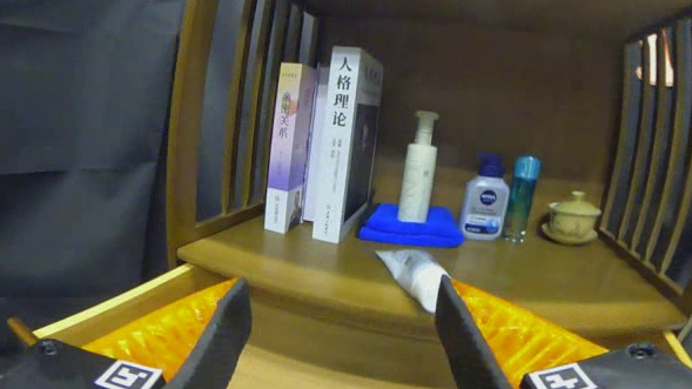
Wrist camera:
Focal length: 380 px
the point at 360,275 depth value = 15.5 in.
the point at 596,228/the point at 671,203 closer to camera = The point at 671,203.
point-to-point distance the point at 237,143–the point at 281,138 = 2.2 in.
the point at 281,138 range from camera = 18.2 in.
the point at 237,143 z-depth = 18.1 in.
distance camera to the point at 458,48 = 22.3 in.
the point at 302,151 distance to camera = 19.2 in.
